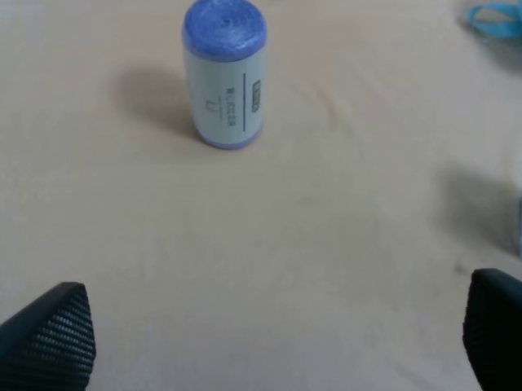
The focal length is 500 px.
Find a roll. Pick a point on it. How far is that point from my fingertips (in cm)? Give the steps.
Where the fingertips would meet: at (278, 312), depth: about 12.0 cm
Roll: at (223, 30), depth: about 35.2 cm
Forward = object depth - fingertip depth = 35.2 - 12.0 = 23.2 cm
Right of the fingertips: about -3.2 cm
Down from the fingertips: about -14.5 cm
Total distance = sqrt(forward^2 + right^2 + down^2) = sqrt(23.2^2 + (-3.2)^2 + (-14.5)^2) = 27.5 cm
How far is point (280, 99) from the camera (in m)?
0.481
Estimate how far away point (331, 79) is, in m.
0.500
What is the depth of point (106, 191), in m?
0.413
